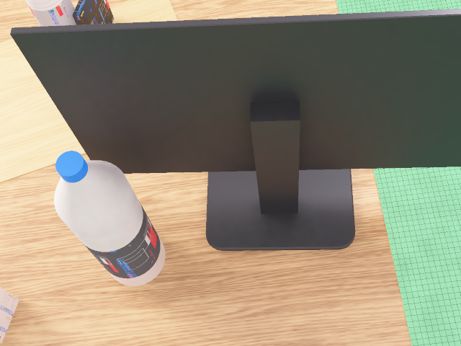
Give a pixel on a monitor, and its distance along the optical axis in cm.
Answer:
(271, 77), 65.6 cm

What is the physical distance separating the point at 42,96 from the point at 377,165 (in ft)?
1.917

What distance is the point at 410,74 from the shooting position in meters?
0.646

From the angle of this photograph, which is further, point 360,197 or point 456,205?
point 456,205

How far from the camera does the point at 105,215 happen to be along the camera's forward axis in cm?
69.4

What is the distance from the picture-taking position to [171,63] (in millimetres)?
638

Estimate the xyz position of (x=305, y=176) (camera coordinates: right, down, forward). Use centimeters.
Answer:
(11.4, 0.6, 94.9)

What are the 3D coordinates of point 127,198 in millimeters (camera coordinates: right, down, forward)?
(-118, 29, 711)

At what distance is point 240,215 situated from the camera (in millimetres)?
930

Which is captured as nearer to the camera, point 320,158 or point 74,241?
point 320,158

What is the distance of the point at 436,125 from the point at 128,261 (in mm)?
422

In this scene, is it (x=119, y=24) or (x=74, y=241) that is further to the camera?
(x=74, y=241)

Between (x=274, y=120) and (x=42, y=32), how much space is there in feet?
0.842

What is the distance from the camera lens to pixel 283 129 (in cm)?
70.1

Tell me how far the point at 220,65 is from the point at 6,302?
1.592ft

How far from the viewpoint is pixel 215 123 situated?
745mm

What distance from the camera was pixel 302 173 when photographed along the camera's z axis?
952mm

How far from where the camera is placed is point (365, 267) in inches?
34.99
